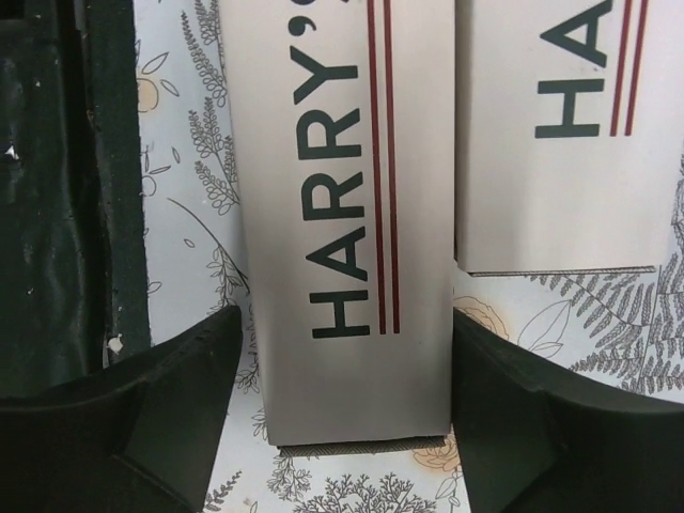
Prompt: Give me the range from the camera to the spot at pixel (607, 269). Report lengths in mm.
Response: 117mm

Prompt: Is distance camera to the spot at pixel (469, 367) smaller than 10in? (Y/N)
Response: Y

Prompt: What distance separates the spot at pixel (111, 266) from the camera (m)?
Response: 0.155m

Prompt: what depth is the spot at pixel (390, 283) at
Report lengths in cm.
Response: 11.0cm

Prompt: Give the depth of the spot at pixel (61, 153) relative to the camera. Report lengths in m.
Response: 0.145m

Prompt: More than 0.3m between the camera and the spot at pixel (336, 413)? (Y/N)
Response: N

